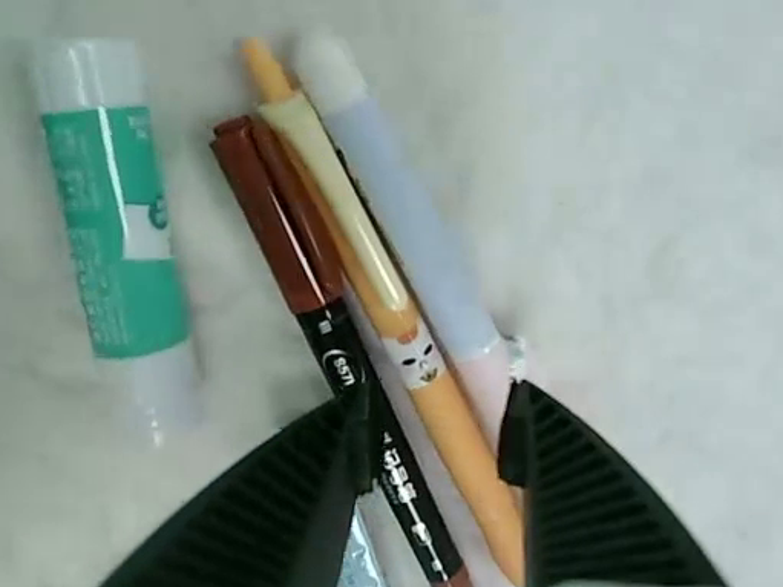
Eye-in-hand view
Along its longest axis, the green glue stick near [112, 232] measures 0.08 metres.
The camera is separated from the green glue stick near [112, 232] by 0.14 metres.
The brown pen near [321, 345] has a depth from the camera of 0.15 metres.
